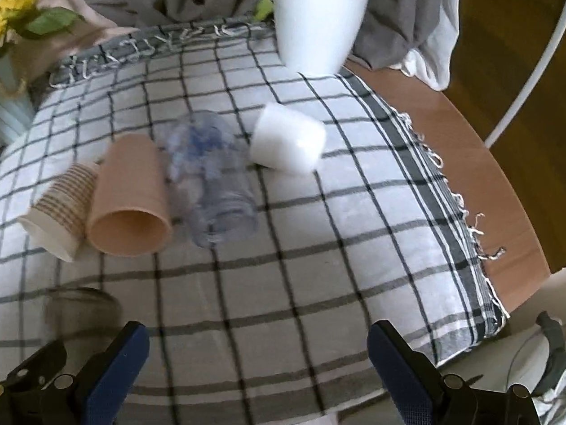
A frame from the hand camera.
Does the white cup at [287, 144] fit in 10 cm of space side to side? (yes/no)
Yes.
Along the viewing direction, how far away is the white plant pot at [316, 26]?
Around 28.8 cm.
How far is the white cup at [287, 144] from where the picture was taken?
Around 24.2 cm.
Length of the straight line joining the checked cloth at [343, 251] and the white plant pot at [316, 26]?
Around 30.9 cm.
